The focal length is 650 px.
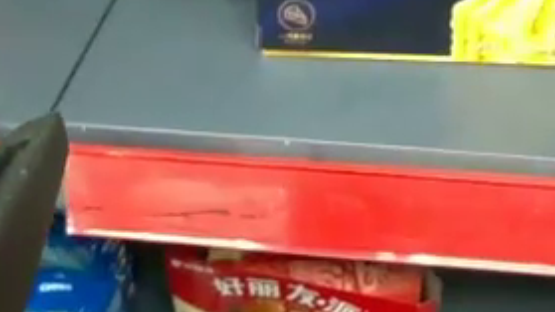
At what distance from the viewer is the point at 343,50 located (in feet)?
1.039

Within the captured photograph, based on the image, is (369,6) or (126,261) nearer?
(369,6)

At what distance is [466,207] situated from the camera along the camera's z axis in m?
0.267

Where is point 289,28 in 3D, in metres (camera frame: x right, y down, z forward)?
(0.006, -0.061, 0.310)

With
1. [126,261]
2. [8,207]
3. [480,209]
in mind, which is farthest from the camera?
[126,261]

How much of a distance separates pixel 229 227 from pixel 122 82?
0.086 m

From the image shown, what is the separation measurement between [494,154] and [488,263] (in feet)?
0.152

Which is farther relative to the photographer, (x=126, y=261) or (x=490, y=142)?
(x=126, y=261)

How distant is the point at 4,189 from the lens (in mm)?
100

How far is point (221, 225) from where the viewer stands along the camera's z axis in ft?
0.921

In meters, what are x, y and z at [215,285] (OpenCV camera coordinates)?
(-0.058, 0.122, 0.616)

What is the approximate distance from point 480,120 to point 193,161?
0.126 metres

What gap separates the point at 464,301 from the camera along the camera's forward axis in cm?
67.8

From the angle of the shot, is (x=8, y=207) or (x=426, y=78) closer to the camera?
(x=8, y=207)

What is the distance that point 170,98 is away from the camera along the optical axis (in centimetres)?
29.5

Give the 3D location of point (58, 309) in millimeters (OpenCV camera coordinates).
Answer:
(-184, 129, 548)

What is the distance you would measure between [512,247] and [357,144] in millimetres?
77

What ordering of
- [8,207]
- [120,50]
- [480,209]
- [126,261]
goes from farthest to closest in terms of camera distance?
[126,261], [120,50], [480,209], [8,207]

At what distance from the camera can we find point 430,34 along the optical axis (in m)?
0.309

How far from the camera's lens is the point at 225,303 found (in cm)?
62.8

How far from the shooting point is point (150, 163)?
27.3 centimetres

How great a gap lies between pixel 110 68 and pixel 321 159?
0.112m

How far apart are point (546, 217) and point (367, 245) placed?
0.073 meters
